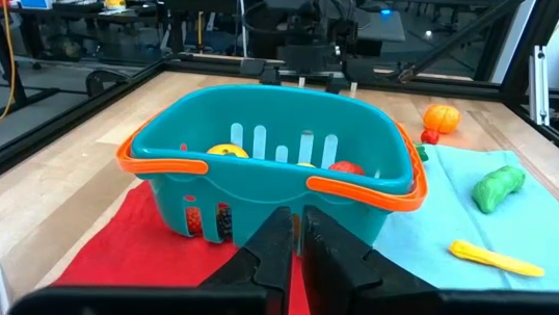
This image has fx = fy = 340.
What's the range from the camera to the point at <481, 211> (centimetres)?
Approx. 36.7 centimeters.
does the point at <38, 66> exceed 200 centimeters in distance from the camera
Yes.
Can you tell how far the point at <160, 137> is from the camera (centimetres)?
Approx. 29.8 centimeters.
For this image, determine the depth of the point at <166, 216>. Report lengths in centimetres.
Approx. 28.4 centimeters.
